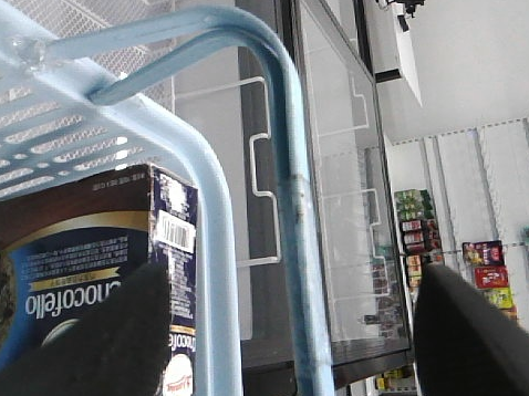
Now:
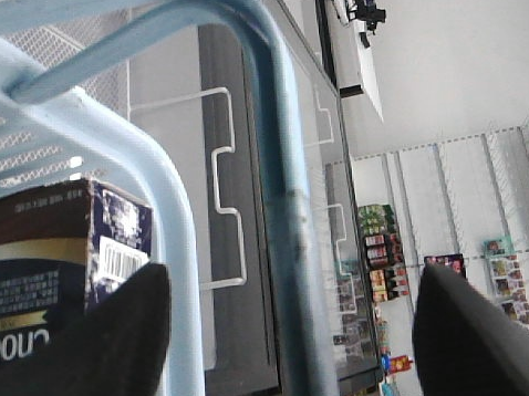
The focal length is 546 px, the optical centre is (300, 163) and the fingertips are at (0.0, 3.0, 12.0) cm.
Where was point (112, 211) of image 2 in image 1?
[167, 190]
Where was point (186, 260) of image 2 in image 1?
[225, 232]
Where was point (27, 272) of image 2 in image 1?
[103, 237]
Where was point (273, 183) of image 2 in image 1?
[282, 170]
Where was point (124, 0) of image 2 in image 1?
[178, 30]
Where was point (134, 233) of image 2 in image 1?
[183, 209]
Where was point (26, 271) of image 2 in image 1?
[102, 237]
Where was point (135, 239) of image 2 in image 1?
[185, 213]
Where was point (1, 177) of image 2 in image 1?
[79, 162]
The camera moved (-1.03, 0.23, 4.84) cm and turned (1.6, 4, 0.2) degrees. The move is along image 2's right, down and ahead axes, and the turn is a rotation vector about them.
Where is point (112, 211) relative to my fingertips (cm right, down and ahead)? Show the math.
In image 1: (167, 190)
Lens distortion: small, but there's too little parallax to triangulate reliably
Depth by eye ≈ 22.3 cm
Right of the camera = (x − centre x) × depth ÷ focal length = (112 − 300) × 22.3 ÷ 546 = -7.7 cm
Down from the camera = (y − centre y) × depth ÷ focal length = (211 − 163) × 22.3 ÷ 546 = 2.0 cm
Offset = (right, down, depth) − fingertips = (-7.7, 2.0, 22.3) − (0.0, 3.0, 12.0) = (-7.7, -1.0, 10.3) cm
Between the fingers? no
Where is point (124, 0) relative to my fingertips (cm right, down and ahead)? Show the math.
In image 1: (178, 30)
Lens distortion: small
With the camera's turn undone = (178, 30) rotated by (-1.6, -4, -0.2) degrees = (138, 44)
Parallax in y = 44 − 0 = 44 px
Pixels from centre = 44 − 163 = -119 px
Depth = (focal length × move down − pixels from centre × move ahead) ÷ parallax = (546 × 0.23 − (-119) × 4.84) ÷ 44 = (125.58 − (-575.96)) ÷ 44 = 701.54 ÷ 44 = 15.9 cm
Right of the camera = (x − centre x) × depth ÷ focal length = (124 − 300) × 15.9 ÷ 546 = -5.1 cm
Down from the camera = (y − centre y) × depth ÷ focal length = (0 − 163) × 15.9 ÷ 546 = -4.7 cm
Offset = (right, down, depth) − fingertips = (-5.1, -4.7, 15.9) − (0.0, 3.0, 12.0) = (-5.1, -7.7, 3.9) cm
Between the fingers? no
